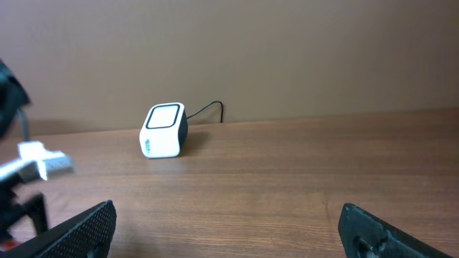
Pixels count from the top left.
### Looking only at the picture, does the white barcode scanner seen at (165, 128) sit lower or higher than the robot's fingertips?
higher

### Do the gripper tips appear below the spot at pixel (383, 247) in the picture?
no

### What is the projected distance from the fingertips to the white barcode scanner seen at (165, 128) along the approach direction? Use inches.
about 15.2 in

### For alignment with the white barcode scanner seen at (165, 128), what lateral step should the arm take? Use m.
left by 0.138 m

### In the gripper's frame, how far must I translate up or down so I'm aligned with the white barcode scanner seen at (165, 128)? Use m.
down by 0.139 m

